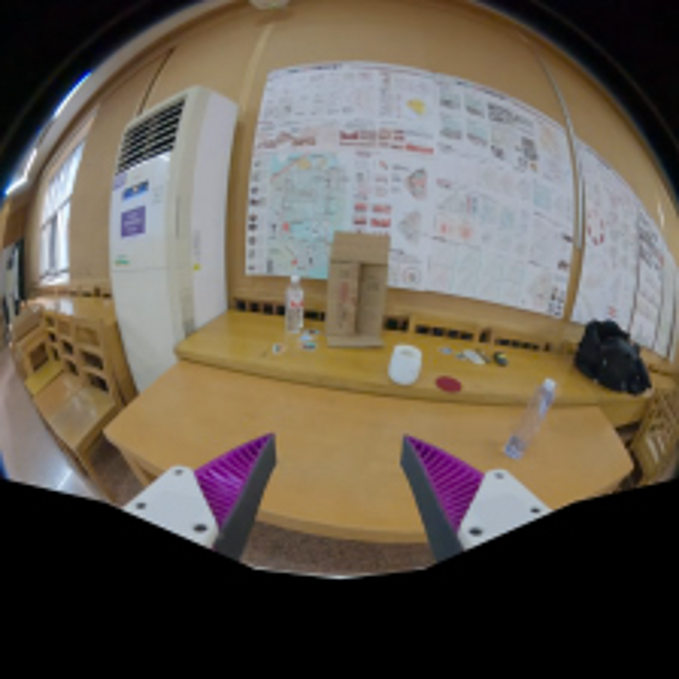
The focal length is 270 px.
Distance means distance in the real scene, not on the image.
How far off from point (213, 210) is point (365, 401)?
0.969 m

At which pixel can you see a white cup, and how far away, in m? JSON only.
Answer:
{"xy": [404, 365], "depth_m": 0.729}

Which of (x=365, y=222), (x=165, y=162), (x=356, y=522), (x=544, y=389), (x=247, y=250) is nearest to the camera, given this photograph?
(x=356, y=522)

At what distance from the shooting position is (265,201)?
3.493ft

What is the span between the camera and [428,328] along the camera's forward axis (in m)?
1.198

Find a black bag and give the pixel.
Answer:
[610,356]

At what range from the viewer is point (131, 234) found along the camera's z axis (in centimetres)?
73.6

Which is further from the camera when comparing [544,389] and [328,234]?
[328,234]

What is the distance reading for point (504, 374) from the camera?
2.806 ft

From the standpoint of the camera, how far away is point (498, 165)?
0.835 meters

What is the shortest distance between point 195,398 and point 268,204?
2.895 feet

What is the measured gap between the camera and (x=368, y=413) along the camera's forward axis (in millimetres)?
709

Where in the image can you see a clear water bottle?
[295, 313]

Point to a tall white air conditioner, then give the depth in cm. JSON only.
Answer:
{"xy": [159, 207], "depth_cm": 69.2}

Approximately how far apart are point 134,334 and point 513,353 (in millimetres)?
1747

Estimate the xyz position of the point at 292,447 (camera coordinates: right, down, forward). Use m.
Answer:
(-0.109, 0.251, 0.572)

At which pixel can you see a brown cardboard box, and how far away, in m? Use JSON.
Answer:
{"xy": [359, 289], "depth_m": 1.014}

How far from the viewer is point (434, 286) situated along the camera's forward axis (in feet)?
3.635

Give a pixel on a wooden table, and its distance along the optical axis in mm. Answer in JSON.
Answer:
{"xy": [334, 456], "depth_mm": 560}

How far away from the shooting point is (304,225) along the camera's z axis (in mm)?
1092

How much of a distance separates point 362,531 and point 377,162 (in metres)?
1.240

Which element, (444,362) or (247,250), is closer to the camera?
(444,362)

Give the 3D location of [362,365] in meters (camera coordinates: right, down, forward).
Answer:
(0.073, 0.087, 0.862)
